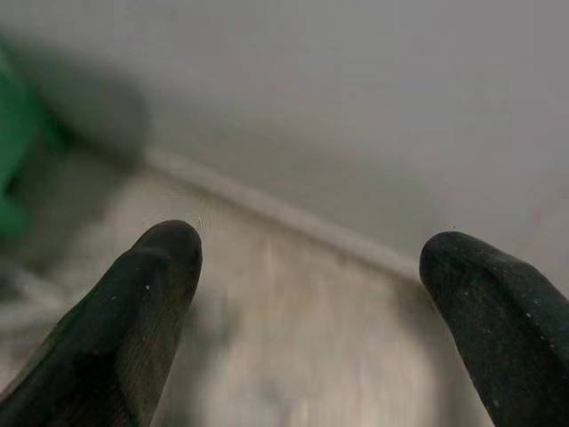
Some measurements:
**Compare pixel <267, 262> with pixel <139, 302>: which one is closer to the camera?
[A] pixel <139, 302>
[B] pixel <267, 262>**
[A] pixel <139, 302>

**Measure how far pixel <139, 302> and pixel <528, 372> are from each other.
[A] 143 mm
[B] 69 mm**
[B] 69 mm

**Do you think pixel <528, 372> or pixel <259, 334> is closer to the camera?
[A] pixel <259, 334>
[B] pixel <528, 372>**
[B] pixel <528, 372>

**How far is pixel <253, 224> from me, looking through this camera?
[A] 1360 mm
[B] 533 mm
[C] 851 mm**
[C] 851 mm

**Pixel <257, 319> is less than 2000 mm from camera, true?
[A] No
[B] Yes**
[B] Yes

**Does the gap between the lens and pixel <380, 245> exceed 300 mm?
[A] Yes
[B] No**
[A] Yes

